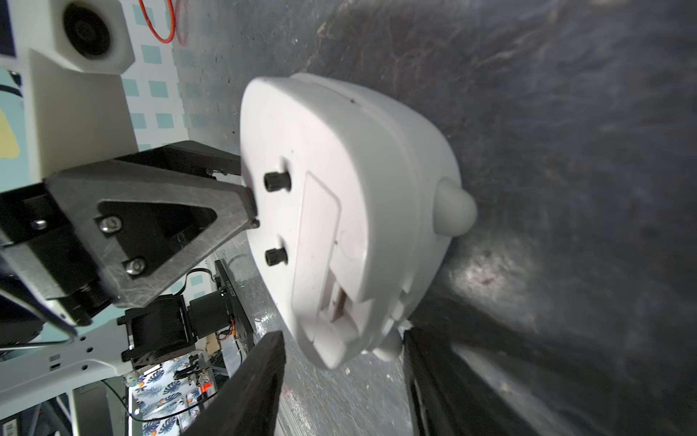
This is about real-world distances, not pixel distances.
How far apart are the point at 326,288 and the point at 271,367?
28 millimetres

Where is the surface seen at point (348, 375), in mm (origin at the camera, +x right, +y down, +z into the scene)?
(3, 98, 155)

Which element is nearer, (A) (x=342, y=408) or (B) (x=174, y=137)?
(A) (x=342, y=408)

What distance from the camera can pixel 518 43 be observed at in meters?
0.058

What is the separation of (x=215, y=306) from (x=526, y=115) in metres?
0.477

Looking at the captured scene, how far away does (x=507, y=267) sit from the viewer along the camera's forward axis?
0.069 meters

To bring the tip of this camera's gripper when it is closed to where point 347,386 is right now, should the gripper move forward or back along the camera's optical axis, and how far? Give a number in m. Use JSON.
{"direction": "forward", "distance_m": 0.064}

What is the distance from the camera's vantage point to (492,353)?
0.077m

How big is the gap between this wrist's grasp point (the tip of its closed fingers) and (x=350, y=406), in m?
0.095

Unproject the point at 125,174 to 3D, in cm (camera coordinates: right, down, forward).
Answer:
(-9.4, -1.5, 10.5)

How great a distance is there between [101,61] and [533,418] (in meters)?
0.214

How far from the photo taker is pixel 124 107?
0.140 metres

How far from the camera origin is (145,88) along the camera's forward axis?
502mm

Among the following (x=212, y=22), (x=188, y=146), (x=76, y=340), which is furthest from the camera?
(x=76, y=340)

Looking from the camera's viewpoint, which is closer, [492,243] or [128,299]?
[492,243]

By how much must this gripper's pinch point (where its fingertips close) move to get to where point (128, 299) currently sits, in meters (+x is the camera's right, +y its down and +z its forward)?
(-0.104, -0.011, 0.021)

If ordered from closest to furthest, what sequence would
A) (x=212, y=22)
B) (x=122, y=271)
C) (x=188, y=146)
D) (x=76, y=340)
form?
(x=122, y=271) → (x=188, y=146) → (x=212, y=22) → (x=76, y=340)

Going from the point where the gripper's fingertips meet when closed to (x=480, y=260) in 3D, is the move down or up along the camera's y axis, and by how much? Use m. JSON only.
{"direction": "up", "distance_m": 0.037}

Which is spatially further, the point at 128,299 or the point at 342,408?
the point at 342,408

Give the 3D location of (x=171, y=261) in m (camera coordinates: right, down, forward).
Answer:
(-0.080, 0.022, 0.113)

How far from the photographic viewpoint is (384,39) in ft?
0.286

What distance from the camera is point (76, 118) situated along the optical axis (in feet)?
0.392

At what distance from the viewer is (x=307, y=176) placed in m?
0.075

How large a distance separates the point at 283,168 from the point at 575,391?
0.101 metres

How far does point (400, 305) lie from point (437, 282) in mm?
20

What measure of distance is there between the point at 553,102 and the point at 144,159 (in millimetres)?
181

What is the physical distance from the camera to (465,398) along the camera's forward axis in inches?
2.49
